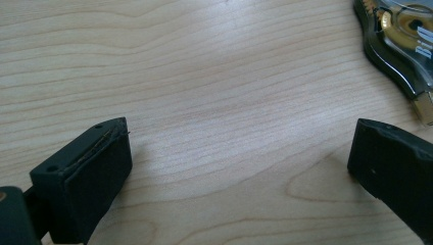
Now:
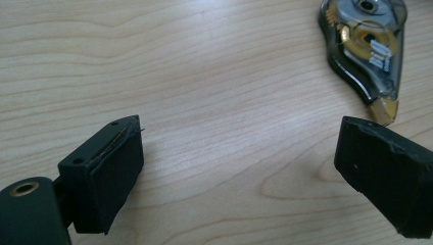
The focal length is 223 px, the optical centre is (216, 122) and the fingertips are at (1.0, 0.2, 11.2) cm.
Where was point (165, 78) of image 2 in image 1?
[187, 68]
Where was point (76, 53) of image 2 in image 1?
[98, 44]
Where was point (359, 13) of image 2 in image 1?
out of view
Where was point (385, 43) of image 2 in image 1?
out of view
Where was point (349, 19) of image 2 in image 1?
[392, 4]
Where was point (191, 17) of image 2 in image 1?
[214, 6]
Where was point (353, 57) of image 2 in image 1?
[396, 46]
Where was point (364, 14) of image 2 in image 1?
out of view
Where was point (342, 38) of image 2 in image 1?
[382, 25]
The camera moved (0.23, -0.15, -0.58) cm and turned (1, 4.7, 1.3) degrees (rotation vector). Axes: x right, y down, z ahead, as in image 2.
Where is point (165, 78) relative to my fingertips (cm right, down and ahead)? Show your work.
In image 1: (187, 68)
Lens distortion: small
Corrected for the turn = (187, 68) rotated by (-1, -4.7, -1.3) degrees = (167, 72)
Disparity in y = 72 − 78 = -6 px, too small to triangulate
Depth ≈ 12.2 cm
Right of the camera = (x − centre x) × depth / focal length = (165 − 216) × 12.2 / 223 = -2.8 cm
Down from the camera = (y − centre y) × depth / focal length = (78 − 122) × 12.2 / 223 = -2.4 cm
Offset = (right, down, depth) − fingertips = (-2.8, -2.4, 12.2) − (1.0, 0.2, 11.2) = (-3.8, -2.6, 1.0) cm
Between the fingers? no
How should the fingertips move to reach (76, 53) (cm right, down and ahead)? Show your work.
In image 1: (98, 44)
Lens distortion: small
Corrected for the turn = (98, 44) rotated by (-1, -4.7, -1.3) degrees = (72, 48)
Disparity in y = 48 − 53 = -5 px, too small to triangulate
Depth ≈ 12.6 cm
Right of the camera ≈ -8.1 cm
Down from the camera ≈ -4.0 cm
Offset = (right, down, depth) − fingertips = (-8.1, -4.0, 12.6) − (1.0, 0.2, 11.2) = (-9.1, -4.2, 1.4) cm
Between the fingers? no
